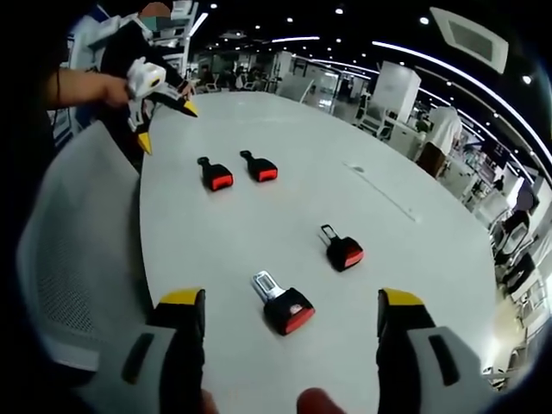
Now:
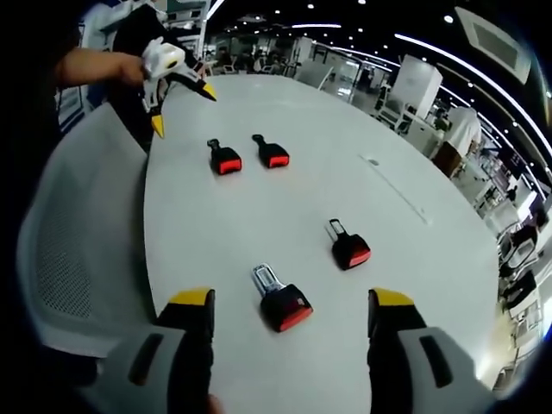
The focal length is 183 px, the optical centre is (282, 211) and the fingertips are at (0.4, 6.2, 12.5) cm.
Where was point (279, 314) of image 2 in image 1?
[282, 317]
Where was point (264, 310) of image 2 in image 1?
[267, 314]
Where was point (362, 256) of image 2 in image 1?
[356, 256]
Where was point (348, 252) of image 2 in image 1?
[343, 254]
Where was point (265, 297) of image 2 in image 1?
[267, 302]
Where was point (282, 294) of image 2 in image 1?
[283, 298]
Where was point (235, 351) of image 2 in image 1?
[242, 357]
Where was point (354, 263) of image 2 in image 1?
[349, 264]
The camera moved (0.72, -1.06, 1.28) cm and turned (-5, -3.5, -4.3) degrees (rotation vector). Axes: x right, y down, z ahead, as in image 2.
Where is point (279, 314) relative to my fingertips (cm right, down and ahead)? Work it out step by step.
Same point in image 1: (282, 317)
Lens distortion: large, but it mostly cancels out here
With the camera's turn undone = (282, 317) rotated by (5, 3.5, 4.3) degrees = (286, 297)
Shift in y = 297 - 314 = -17 px
Pixels from centre = 297 - 211 = 86 px
Depth = (focal length · move down - pixels from centre · move ahead) / shift = (183 · (-1.06) - 86 · 1.28) / (-17) = (-193.98 - 110.08) / (-17) = -304.06 / (-17) = 17.9 cm
Right of the camera ≈ -0.4 cm
Down from the camera ≈ 11.3 cm
From the fingertips = (right, down, depth) - fingertips = (-0.4, 11.3, 17.9) - (0.4, 6.2, 12.5) = (-0.8, 5.1, 5.4) cm
Would closing now pinch that exact spot? no
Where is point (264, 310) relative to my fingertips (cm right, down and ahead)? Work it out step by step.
Same point in image 1: (267, 314)
Lens distortion: too large to triangulate
Depth ≈ 19.2 cm
Right of the camera ≈ -2.2 cm
Down from the camera ≈ 11.5 cm
From the fingertips = (right, down, depth) - fingertips = (-2.2, 11.5, 19.2) - (0.4, 6.2, 12.5) = (-2.6, 5.3, 6.7) cm
Would closing now pinch that exact spot? no
